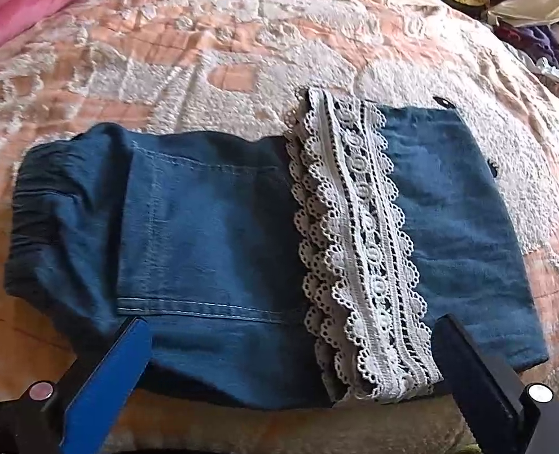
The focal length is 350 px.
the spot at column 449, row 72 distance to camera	42.4 centimetres
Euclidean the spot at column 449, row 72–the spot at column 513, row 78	19.0 centimetres
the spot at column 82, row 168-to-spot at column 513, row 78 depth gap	31.8 centimetres
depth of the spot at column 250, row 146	22.4 centimetres
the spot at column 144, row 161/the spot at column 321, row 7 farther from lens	The spot at column 321, row 7
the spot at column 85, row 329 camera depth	13.2 centimetres
